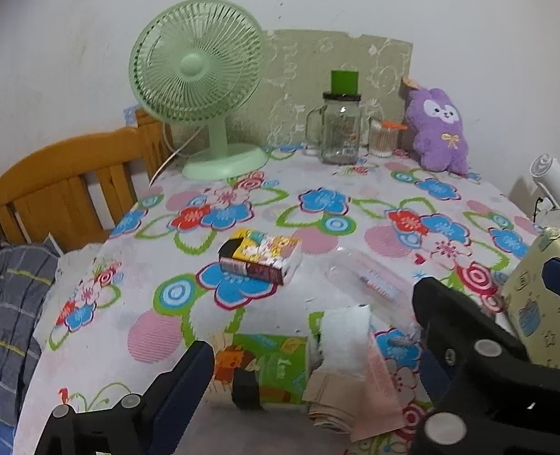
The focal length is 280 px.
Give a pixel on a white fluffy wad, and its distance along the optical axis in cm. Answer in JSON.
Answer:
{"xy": [344, 336], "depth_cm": 17.6}

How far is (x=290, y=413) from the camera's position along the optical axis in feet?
0.509

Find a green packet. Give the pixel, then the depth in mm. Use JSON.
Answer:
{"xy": [267, 363], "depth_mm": 165}

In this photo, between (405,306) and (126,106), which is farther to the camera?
(126,106)

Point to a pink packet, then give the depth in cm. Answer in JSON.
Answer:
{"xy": [380, 386], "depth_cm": 15.6}

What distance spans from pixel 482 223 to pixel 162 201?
1.672 feet

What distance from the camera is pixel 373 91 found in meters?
0.570

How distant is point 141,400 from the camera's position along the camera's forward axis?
0.217ft

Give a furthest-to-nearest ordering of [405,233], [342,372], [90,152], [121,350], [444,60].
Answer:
[90,152] > [444,60] > [405,233] > [121,350] > [342,372]

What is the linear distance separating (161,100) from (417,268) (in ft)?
1.399

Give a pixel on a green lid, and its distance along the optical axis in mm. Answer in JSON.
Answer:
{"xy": [344, 82], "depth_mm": 450}

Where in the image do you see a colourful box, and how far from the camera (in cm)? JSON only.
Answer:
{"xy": [263, 255], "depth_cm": 26.3}

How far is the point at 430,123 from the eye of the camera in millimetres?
497

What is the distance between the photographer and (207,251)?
312 millimetres

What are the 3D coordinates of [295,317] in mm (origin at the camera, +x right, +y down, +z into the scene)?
(12, 75, 226)

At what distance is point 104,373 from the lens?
18.0cm

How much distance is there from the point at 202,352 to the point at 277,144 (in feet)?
1.967

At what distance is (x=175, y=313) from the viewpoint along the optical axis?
236mm

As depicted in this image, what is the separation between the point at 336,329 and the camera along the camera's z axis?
18.3 cm

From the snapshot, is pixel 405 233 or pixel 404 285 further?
pixel 405 233

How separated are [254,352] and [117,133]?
25.05 inches

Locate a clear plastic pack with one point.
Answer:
[371, 277]

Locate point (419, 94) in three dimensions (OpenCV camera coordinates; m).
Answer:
(0.299, -0.314, 0.523)
